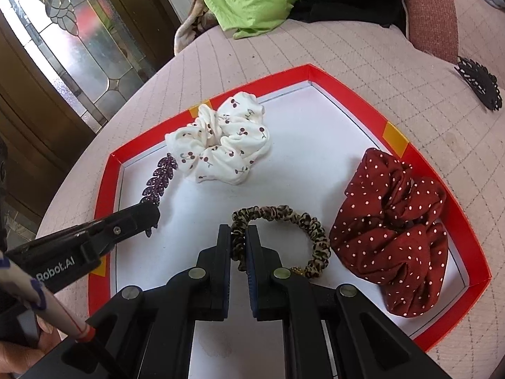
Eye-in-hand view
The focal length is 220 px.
Operator: Suppose the purple leaf-shaped hair clip is centered in the frame; which way should the camera turn to center the dark red dotted scrunchie seen at x=392, y=235 instead, right or left?
Robot: Right.
Operator: Is it true that the purple leaf-shaped hair clip is anywhere but the right half of the image?
Robot: Yes.
Operator: To decrease the gap between the white cherry-print scrunchie seen at x=224, y=144 and the dark red dotted scrunchie seen at x=392, y=235 by moving only the white cherry-print scrunchie seen at x=224, y=144, do I sweep it left or right in the image?
Robot: Right.
